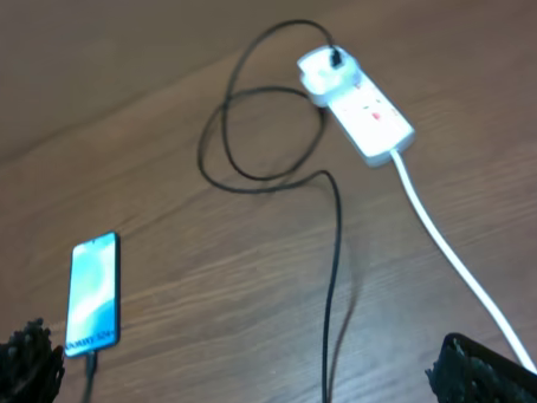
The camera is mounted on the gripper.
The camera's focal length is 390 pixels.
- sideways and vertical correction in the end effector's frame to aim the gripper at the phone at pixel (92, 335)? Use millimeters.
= left 198, down 261
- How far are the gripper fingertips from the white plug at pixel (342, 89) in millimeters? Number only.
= 446
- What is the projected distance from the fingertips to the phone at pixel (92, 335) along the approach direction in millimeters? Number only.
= 289
